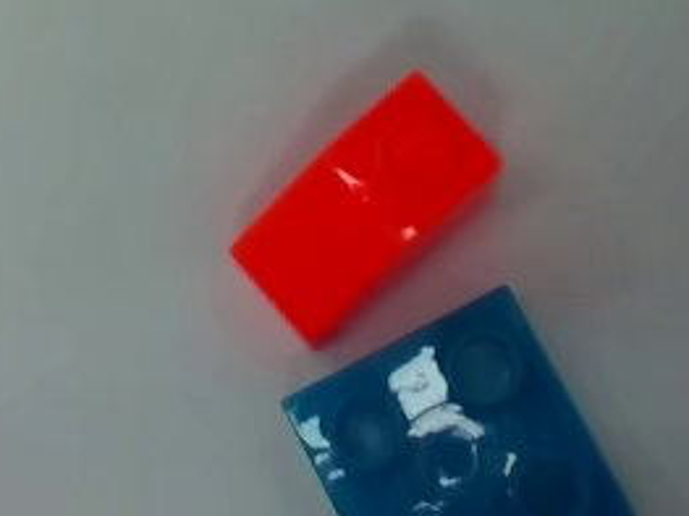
In this image, the depth of the spot at pixel (627, 100) is roughly 0.202 meters.
Measured from the camera, the spot at pixel (53, 74) is 0.203 meters away.
The estimated distance from the spot at pixel (402, 61) to the spot at pixel (627, 100) is 0.029 meters.
The vector from the spot at pixel (323, 197) to the spot at pixel (485, 284) has a length of 0.025 meters.
The spot at pixel (485, 284) appears at a camera distance of 0.199 meters.
The depth of the spot at pixel (323, 197) is 0.187 meters.
